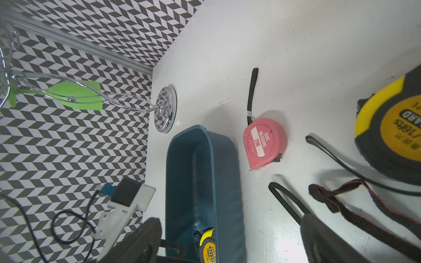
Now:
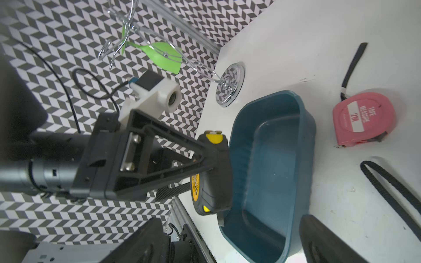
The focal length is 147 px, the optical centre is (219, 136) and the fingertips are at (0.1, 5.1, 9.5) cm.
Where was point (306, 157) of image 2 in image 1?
[228, 188]
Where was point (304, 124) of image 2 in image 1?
[215, 158]
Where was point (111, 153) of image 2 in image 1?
out of view
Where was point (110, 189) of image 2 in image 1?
out of view
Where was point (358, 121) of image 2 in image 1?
[259, 146]
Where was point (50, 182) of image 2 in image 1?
out of view
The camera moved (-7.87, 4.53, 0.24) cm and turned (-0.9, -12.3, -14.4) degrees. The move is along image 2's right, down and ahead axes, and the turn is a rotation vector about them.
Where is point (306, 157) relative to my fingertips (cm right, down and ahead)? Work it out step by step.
In image 1: (228, 188)
Lens distortion: small
With the camera's turn undone = (228, 188) rotated by (0.9, 12.3, 14.4) degrees = (247, 191)
Shift in x = 247 - 306 = -59 px
Pixels from centre = 247 - 219 = 28 px
Depth = (focal length × move right - pixels from centre × move ahead) / shift = (147 × (-7.87) - 28 × 0.24) / (-59) = (-1156.89 - 6.72) / (-59) = -1163.61 / (-59) = 19.7 cm
Right of the camera ≈ 11.5 cm
Down from the camera ≈ 2.6 cm
Offset = (right, down, depth) - fingertips = (11.5, 2.6, 19.7) - (0.1, 5.1, 9.5) = (11.4, -2.5, 10.2) cm
Between the fingers? no
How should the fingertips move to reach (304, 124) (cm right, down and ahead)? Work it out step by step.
In image 1: (215, 158)
Lens distortion: small
With the camera's turn undone = (215, 158) rotated by (0.9, 12.3, 14.4) degrees = (241, 158)
Shift in x = 241 - 304 = -63 px
Pixels from centre = 241 - 219 = 22 px
Depth = (focal length × move right - pixels from centre × move ahead) / shift = (147 × (-7.87) - 22 × 0.24) / (-63) = (-1156.89 - 5.28) / (-63) = -1162.17 / (-63) = 18.4 cm
Right of the camera = (x - centre x) × depth / focal length = (304 - 219) × 18.4 / 147 = 10.6 cm
Down from the camera = (y - centre y) × depth / focal length = (124 - 136) × 18.4 / 147 = -1.5 cm
Offset = (right, down, depth) - fingertips = (10.6, -1.5, 18.4) - (0.1, 5.1, 9.5) = (10.5, -6.6, 8.9) cm
Between the fingers? no
